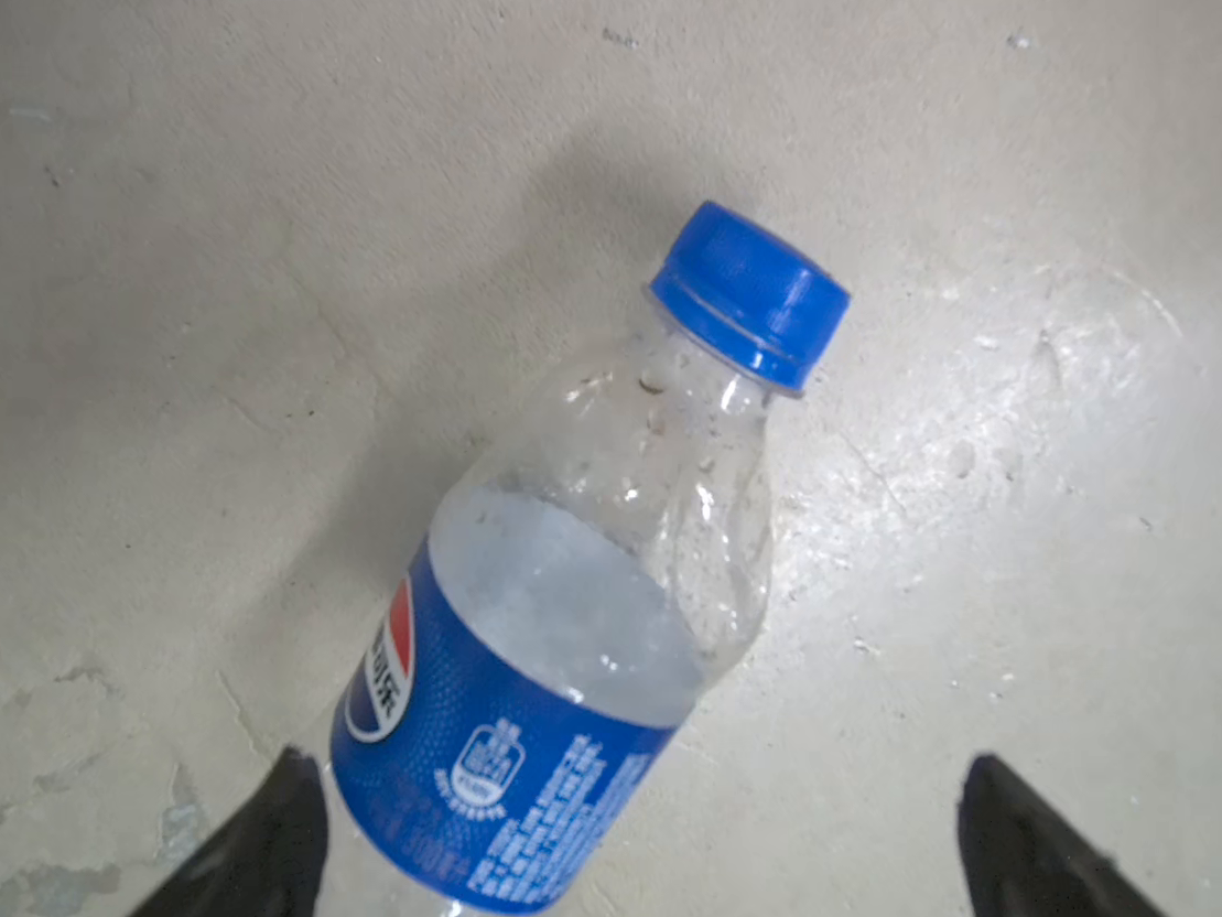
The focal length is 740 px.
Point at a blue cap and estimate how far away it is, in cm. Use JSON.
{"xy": [736, 286], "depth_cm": 11.2}
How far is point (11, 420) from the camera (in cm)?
16.1
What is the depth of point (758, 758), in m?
0.183
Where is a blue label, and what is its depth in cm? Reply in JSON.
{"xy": [487, 777], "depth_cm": 11.7}
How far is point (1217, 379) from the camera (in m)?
0.164
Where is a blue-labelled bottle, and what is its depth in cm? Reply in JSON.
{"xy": [583, 597], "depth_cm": 11.1}
